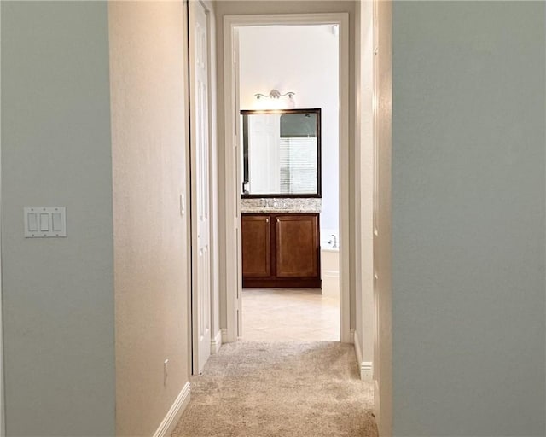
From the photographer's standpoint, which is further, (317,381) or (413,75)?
(317,381)

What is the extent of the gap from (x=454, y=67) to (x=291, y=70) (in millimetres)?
5840

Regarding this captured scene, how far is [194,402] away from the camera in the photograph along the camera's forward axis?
12.3ft

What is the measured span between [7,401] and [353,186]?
3128 millimetres

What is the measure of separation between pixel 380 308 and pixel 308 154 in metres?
5.32

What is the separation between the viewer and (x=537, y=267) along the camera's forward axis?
7.14ft

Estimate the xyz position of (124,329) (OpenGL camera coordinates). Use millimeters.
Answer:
(-538, -402, -2486)

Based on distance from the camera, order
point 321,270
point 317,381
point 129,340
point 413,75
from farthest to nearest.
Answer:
point 321,270 → point 317,381 → point 129,340 → point 413,75

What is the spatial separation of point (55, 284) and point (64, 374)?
12.2 inches

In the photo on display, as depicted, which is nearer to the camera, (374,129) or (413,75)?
(413,75)

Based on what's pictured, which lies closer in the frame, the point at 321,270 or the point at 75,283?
the point at 75,283

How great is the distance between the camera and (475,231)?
2178mm

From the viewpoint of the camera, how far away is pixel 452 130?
2158mm

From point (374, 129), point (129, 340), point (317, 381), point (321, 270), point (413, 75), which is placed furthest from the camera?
point (321, 270)

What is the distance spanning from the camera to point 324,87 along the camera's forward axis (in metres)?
7.86

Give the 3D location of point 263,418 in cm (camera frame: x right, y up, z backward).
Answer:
(-5, -101, -347)

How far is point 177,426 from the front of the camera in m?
3.39

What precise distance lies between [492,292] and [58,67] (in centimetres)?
160

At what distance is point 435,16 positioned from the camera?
2.15 metres

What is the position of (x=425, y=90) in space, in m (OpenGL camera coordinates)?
(0.48, 0.40, -2.15)

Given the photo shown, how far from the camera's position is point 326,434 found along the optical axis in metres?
3.24

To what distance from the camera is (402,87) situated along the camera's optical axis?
7.08 feet

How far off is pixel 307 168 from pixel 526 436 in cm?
582
